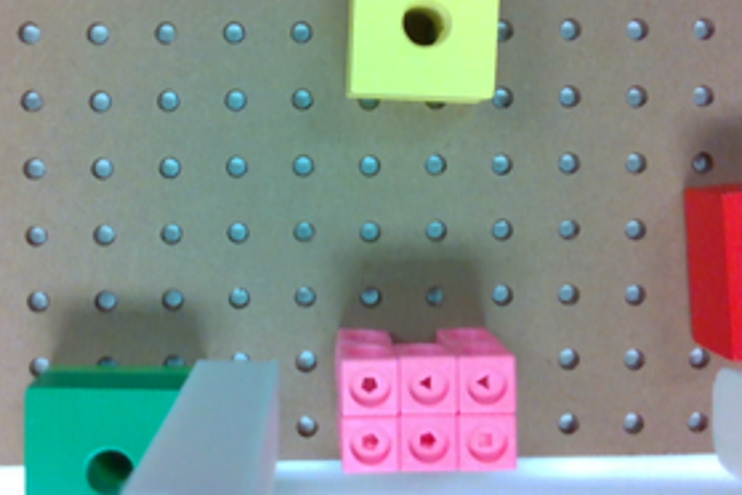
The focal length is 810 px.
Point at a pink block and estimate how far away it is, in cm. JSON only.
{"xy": [485, 435], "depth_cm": 27.9}
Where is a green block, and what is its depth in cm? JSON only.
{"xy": [94, 421], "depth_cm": 28.3}
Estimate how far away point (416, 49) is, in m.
0.28
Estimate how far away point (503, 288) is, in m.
0.32
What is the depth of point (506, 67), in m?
0.31
